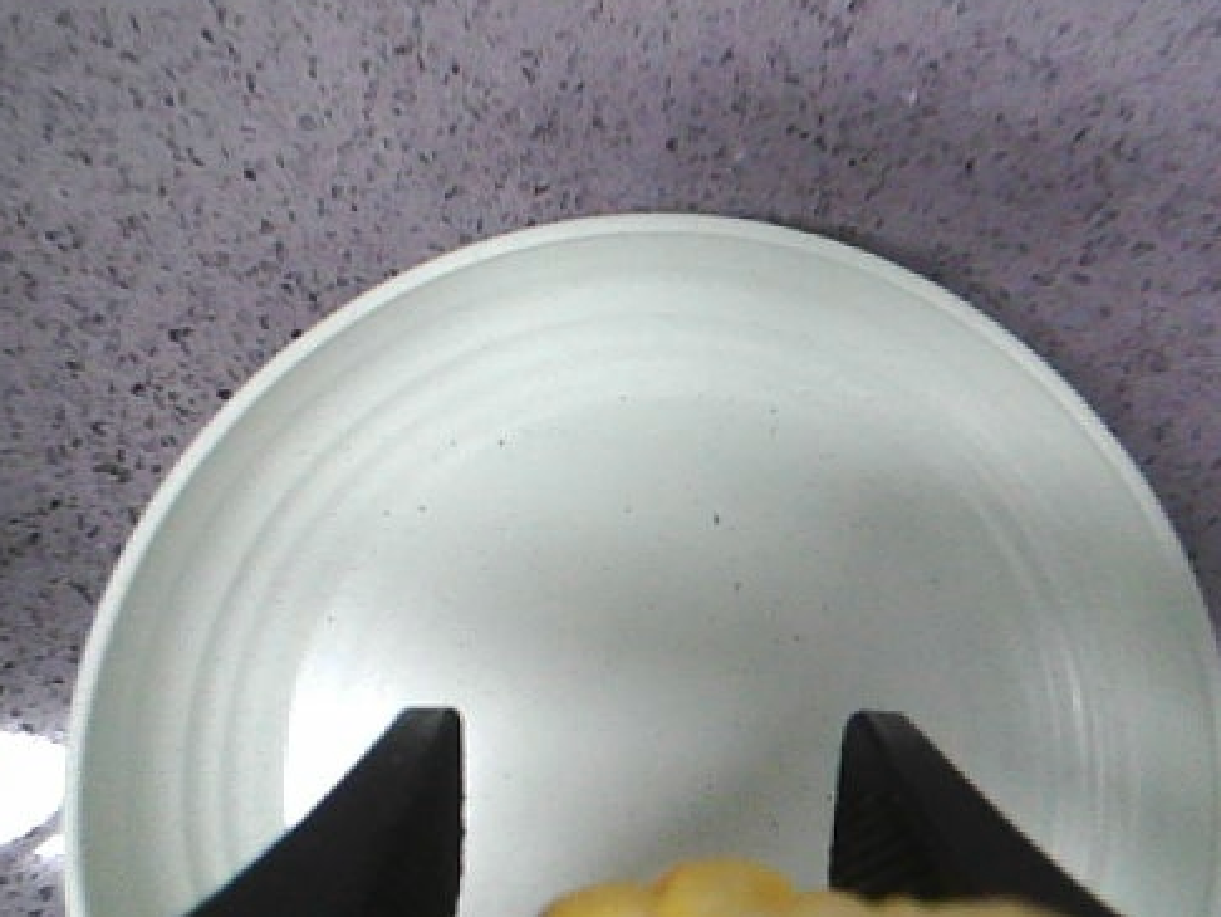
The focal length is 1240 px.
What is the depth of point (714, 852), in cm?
24.2
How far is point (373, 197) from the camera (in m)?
0.247
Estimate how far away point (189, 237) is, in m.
0.246
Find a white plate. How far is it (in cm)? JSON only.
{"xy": [654, 493], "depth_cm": 24.3}
